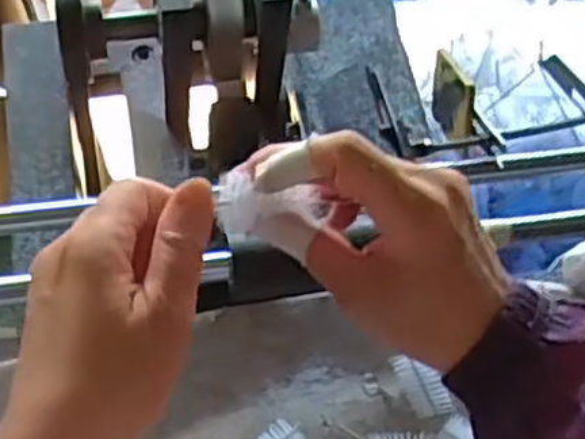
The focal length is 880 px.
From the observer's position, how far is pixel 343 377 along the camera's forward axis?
1.898 feet

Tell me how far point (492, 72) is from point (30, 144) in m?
0.491

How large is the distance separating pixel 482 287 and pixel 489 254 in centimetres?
1.9

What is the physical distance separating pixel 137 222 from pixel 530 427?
0.169m

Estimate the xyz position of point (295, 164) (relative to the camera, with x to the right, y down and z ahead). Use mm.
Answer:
(1, -21, 341)

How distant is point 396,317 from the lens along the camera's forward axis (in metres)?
0.349

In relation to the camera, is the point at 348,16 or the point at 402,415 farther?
the point at 348,16

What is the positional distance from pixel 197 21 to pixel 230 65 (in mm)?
40

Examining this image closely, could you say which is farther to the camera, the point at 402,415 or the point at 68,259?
the point at 402,415

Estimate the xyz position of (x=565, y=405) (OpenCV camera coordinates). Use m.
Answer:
(0.101, 0.070, 0.337)

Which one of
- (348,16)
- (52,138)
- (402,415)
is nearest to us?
(402,415)

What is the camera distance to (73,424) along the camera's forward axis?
0.967 ft

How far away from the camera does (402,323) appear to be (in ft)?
1.143

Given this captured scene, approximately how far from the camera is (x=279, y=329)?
1.926 ft

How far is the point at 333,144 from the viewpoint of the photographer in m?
0.334

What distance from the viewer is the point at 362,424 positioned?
55.6 centimetres

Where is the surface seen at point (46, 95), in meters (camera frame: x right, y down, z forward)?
(-0.188, -0.094, 0.664)

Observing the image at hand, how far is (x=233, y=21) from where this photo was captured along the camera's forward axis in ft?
1.887

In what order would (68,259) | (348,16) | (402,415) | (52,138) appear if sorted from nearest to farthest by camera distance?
1. (68,259)
2. (402,415)
3. (52,138)
4. (348,16)

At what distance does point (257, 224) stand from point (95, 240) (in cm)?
7.4

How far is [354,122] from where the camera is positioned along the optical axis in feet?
2.213

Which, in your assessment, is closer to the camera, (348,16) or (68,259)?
(68,259)

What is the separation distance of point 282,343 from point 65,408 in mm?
300
